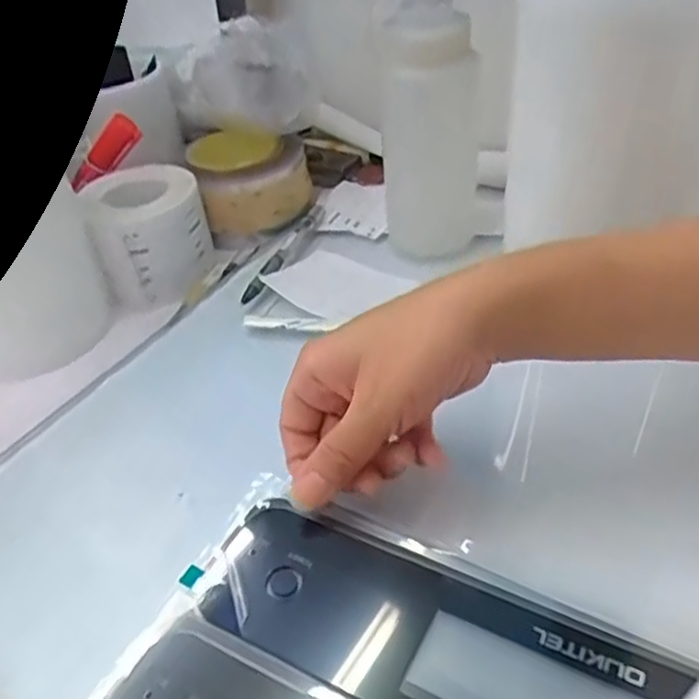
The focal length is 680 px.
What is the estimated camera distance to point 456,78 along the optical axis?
0.489 metres

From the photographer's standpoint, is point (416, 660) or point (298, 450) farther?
point (298, 450)

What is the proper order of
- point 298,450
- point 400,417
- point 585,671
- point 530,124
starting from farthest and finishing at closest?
point 530,124
point 298,450
point 400,417
point 585,671

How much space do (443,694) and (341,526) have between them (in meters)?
0.090

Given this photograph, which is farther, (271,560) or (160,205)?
(160,205)

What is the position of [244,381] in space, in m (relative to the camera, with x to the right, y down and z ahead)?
(-0.069, 0.021, 0.445)

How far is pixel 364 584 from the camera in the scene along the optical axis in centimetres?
29.6

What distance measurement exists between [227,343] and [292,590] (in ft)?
0.688

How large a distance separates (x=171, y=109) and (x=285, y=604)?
48.2 cm

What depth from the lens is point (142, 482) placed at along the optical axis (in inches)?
15.71

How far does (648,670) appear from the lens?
25.8cm

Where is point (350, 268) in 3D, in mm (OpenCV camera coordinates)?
(1, -63, 525)

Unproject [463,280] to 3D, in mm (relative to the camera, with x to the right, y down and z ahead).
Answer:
(51, -31, 301)

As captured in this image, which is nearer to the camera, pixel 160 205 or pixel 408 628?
pixel 408 628

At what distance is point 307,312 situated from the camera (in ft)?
1.584

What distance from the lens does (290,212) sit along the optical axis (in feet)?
1.880

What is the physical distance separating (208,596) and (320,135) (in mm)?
507

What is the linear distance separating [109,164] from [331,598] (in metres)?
0.425

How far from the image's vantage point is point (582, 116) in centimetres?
43.7

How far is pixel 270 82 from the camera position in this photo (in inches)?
20.93

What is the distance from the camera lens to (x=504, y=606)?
283 millimetres

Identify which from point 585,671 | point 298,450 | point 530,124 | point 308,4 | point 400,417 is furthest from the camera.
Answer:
point 308,4

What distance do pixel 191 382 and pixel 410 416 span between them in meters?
0.196
